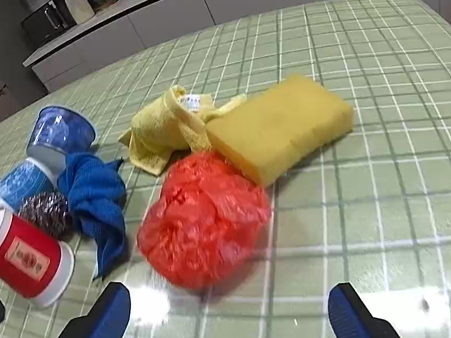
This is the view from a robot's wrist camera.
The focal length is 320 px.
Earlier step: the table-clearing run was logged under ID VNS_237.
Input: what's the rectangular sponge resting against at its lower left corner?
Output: It's resting against the crumpled plastic bag.
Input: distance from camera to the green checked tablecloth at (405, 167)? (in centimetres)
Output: 20.3 cm
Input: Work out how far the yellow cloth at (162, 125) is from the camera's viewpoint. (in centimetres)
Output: 25.2 cm
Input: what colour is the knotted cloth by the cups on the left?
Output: blue
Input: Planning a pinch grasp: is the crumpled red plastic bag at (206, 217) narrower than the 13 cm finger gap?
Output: Yes
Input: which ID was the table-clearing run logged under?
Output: The run was logged under VNS_237.
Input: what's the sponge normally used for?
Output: It's normally used for wiping and cleaning surfaces.
